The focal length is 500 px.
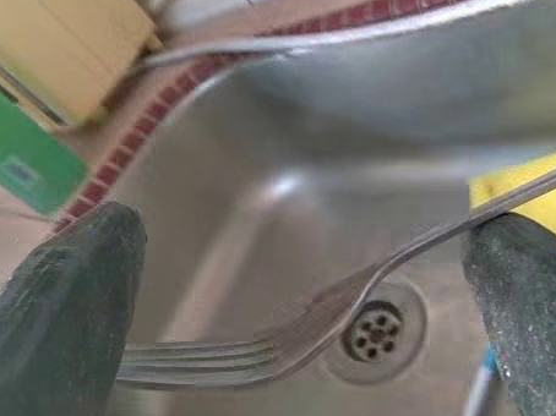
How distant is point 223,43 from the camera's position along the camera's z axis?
417 millimetres

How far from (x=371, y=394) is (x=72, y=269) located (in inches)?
11.91

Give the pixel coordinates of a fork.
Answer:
(285, 338)

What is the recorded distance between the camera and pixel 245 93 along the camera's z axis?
0.427 m

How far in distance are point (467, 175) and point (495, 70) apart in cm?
9.9

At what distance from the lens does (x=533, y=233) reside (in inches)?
3.32

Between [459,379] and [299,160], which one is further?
[299,160]

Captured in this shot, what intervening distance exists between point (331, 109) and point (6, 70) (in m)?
0.282

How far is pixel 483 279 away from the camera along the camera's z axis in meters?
0.092

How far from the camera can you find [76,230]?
3.19 inches

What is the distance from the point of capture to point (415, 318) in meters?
0.347

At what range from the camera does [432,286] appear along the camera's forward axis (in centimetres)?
35.2

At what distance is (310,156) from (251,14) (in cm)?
14.0

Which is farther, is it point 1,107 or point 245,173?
point 245,173

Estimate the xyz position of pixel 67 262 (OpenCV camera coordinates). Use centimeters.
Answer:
(-3.1, 0.8, 7.2)

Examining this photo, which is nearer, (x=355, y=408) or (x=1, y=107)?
(x=355, y=408)

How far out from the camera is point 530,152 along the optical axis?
32.9 cm

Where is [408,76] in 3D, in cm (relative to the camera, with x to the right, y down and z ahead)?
(8.7, -8.8, 32.8)
